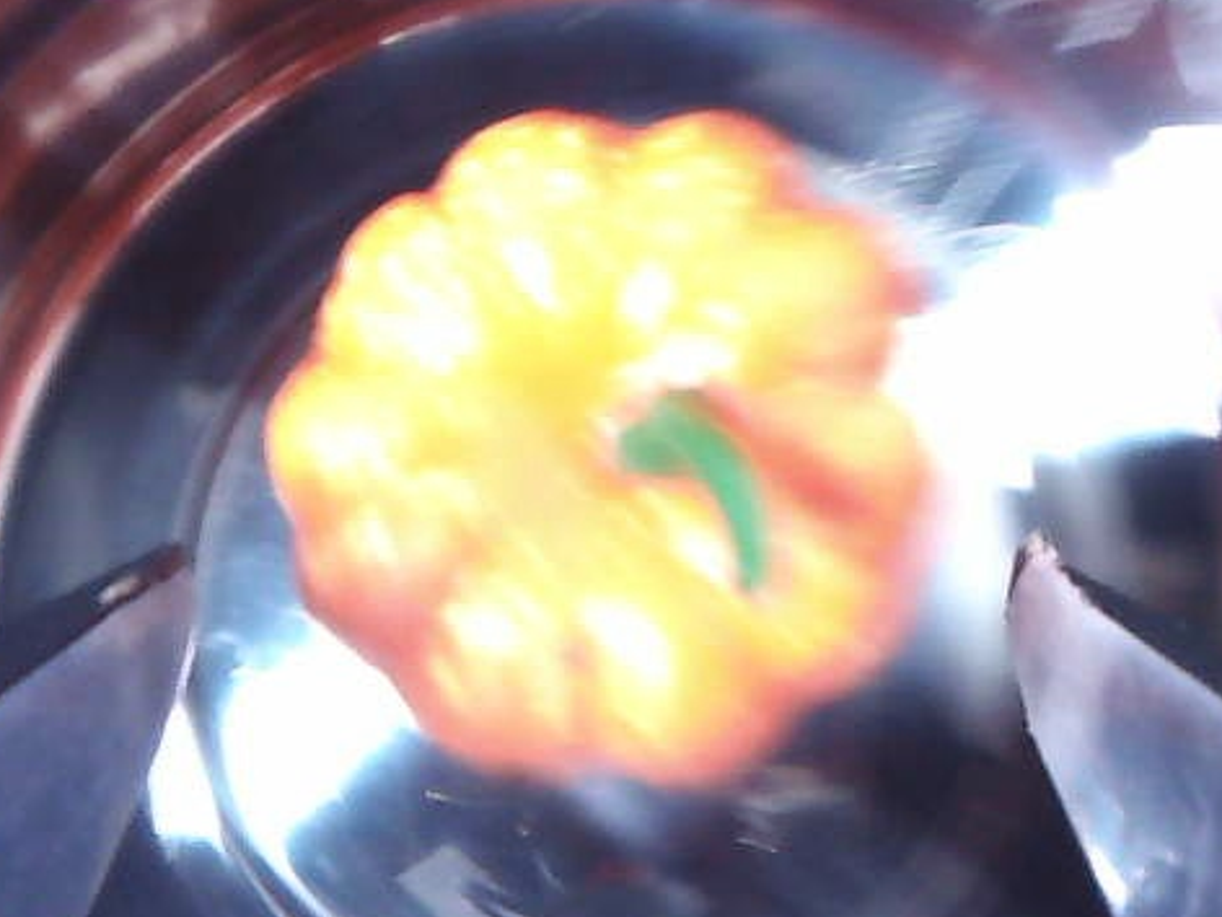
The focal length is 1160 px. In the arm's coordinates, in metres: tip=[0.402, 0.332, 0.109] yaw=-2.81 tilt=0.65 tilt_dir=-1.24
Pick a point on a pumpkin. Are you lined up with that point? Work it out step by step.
Pumpkin: at (609, 441)
Where the gripper would land if it went straight down: (604, 576)
Error right in the image ≈ 0.000 m
Error up in the image ≈ 0.014 m
Image right, in the arm's axes = (cos(yaw), sin(yaw)) = (cos(-2.81), sin(-2.81)) = (-0.946, -0.326)
Image up, in the arm's axes = (-sin(yaw), cos(yaw)) = (0.326, -0.946)
Move = error right × image right + error up × image up = 0.000 × (-0.946, -0.326) + 0.014 × (0.326, -0.946) = (0.005, -0.013) m
Goal = tip + move = (0.402, 0.332) + (0.005, -0.013) = (0.407, 0.319) m
Length of the move = √(0.005² + (-0.013)²) = 0.014 m
Lined up (within 0.02 m)? 0.014 < 0.02, so yes
